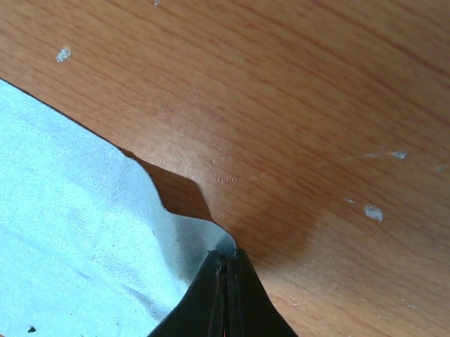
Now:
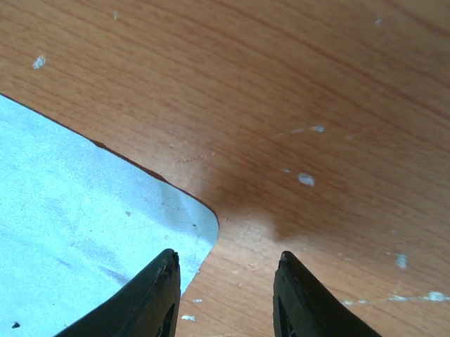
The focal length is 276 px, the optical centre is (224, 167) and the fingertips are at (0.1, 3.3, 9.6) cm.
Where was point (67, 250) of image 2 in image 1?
[87, 264]
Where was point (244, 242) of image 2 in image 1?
[287, 274]
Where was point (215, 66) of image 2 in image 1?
[276, 70]
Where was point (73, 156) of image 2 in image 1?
[98, 164]
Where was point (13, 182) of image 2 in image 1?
[31, 186]
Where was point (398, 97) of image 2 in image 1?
out of view
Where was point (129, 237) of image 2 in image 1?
[155, 257]
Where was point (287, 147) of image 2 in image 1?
[356, 174]
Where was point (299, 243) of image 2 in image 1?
[355, 282]
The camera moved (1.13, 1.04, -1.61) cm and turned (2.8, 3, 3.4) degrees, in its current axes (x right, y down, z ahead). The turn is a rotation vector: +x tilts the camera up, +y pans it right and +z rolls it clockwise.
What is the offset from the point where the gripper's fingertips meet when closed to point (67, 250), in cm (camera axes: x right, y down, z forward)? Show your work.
Same point in image 1: (87, 264)
Lens distortion: small
Without the rotation = (87, 264) rotated by (-2.8, -3, -3.4) degrees = (72, 291)
Disparity in y = 291 − 250 = 41 px
Pixels from centre = 291 − 167 = 124 px
Depth = (focal length × move down − pixels from centre × move ahead) ÷ disparity = (276 × 1.04 − 124 × (-1.61)) ÷ 41 = (287.04 − (-199.64)) ÷ 41 = 486.68 ÷ 41 = 11.9 cm
Right of the camera ≈ -6.9 cm
Down from the camera ≈ 3.7 cm
From the fingertips = (right, down, depth) − fingertips = (-6.9, 3.7, 11.9) − (0.1, 3.3, 9.6) = (-7.0, 0.4, 2.3) cm
Is that point where the fingertips would close? no
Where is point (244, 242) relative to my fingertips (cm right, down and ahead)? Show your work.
Same point in image 1: (287, 274)
Lens distortion: small
Without the rotation = (287, 274) rotated by (-2.8, -3, -3.4) degrees = (280, 285)
Disparity in y = 285 − 242 = 43 px
Pixels from centre = 285 − 167 = 118 px
Depth = (focal length × move down − pixels from centre × move ahead) ÷ disparity = (276 × 1.04 − 118 × (-1.61)) ÷ 43 = (287.04 − (-189.98)) ÷ 43 = 477.02 ÷ 43 = 11.1 cm
Right of the camera = (x − centre x) × depth ÷ focal length = (244 − 224) × 11.1 ÷ 276 = 0.8 cm
Down from the camera = (y − centre y) × depth ÷ focal length = (242 − 167) × 11.1 ÷ 276 = 3.0 cm
From the fingertips = (right, down, depth) − fingertips = (0.8, 3.0, 11.1) − (0.1, 3.3, 9.6) = (0.7, -0.3, 1.5) cm
Is that point where the fingertips would close? maybe
